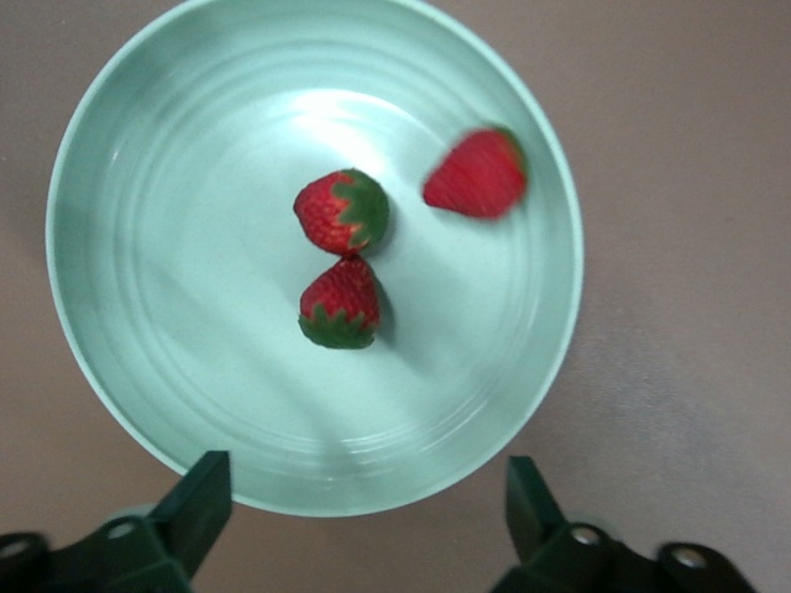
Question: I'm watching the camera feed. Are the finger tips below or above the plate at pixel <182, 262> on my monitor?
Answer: Below

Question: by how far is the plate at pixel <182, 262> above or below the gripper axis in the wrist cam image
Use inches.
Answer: Up by 3.0 inches

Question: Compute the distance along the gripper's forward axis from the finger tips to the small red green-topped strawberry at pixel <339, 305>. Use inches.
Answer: 0.5 inches

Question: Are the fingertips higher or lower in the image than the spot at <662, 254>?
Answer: Lower

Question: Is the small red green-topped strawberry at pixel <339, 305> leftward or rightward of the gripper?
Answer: Left

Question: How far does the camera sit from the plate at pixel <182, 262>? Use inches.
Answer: 7.9 inches

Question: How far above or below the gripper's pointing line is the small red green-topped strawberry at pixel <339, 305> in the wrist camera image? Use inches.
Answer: Up by 2.4 inches

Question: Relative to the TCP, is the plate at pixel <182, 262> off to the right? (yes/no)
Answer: No

